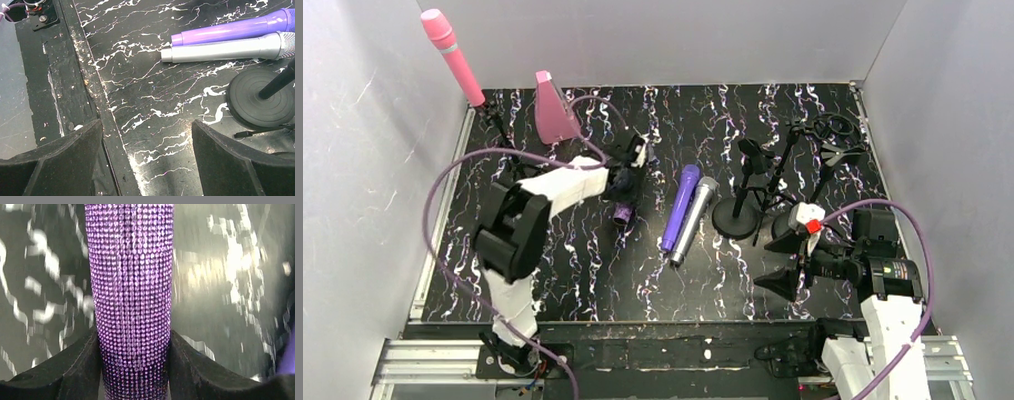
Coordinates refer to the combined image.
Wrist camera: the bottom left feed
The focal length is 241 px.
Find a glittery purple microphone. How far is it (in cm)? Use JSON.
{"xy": [130, 279], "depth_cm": 10.7}
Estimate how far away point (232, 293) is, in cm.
16.3
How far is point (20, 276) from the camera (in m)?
0.154
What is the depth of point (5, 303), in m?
0.161
